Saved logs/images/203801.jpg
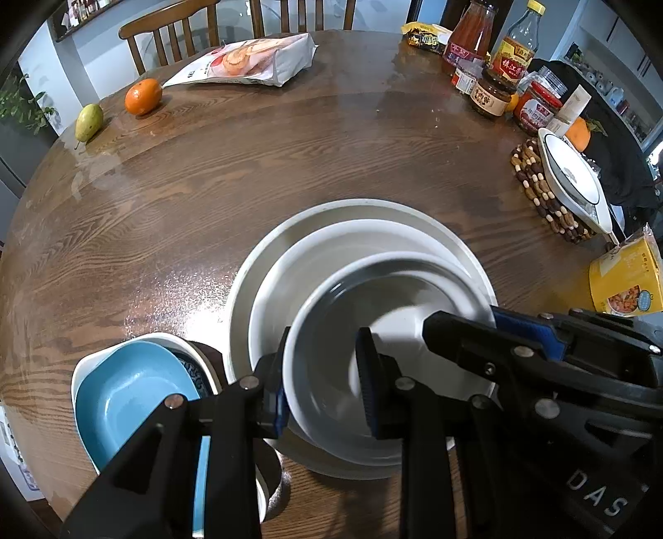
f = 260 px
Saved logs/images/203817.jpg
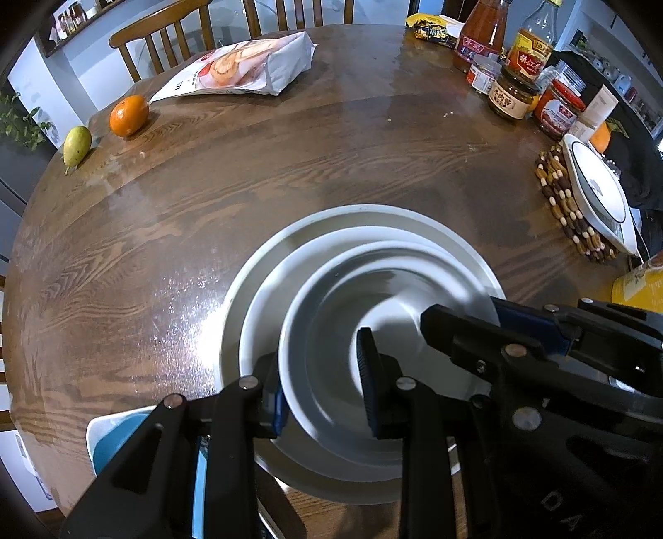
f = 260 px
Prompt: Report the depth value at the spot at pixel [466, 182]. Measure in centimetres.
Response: 20.2 cm

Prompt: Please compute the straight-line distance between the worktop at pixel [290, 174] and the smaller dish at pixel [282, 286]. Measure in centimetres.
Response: 12.7 cm

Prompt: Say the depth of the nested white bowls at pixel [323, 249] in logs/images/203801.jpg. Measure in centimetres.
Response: 12.1 cm

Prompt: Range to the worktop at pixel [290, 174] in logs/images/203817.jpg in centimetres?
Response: 19.9 cm

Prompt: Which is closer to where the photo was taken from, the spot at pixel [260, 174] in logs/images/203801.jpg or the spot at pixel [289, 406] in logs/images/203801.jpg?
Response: the spot at pixel [289, 406] in logs/images/203801.jpg

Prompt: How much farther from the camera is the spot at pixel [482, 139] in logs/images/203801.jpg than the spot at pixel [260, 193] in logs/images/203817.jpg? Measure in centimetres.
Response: 7.0 cm

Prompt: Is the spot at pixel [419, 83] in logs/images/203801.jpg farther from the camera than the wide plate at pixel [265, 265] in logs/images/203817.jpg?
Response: yes

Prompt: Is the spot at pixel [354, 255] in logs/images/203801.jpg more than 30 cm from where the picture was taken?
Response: no

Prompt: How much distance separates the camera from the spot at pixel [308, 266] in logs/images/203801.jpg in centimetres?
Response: 11.8 cm

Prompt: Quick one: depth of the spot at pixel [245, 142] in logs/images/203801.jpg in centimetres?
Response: 22.4 cm

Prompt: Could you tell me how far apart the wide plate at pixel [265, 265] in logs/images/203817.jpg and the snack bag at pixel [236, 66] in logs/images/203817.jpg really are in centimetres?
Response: 24.5 cm

